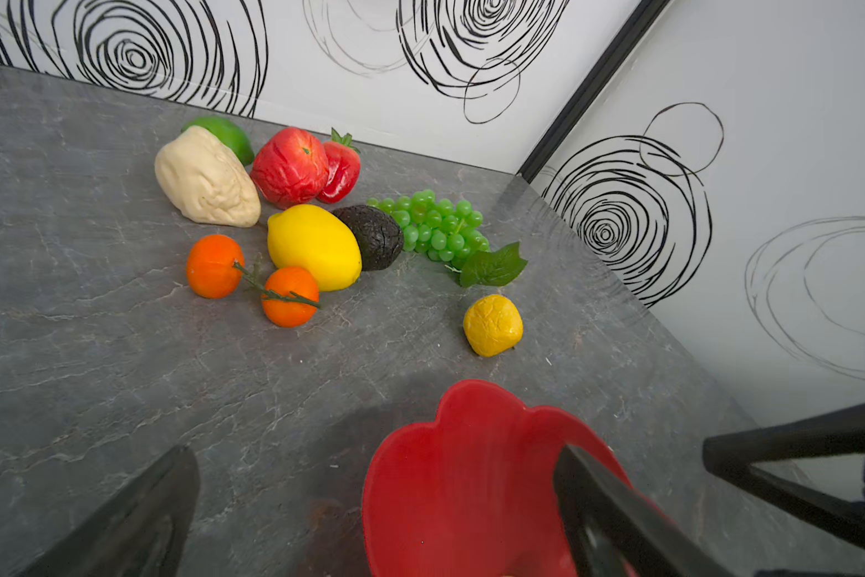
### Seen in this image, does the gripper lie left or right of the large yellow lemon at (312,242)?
right

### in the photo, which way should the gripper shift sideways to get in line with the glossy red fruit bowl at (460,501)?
right

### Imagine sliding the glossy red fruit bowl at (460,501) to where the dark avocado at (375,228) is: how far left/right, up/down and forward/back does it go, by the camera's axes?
left: 58 millimetres, up: 177 millimetres and forward: 95 millimetres

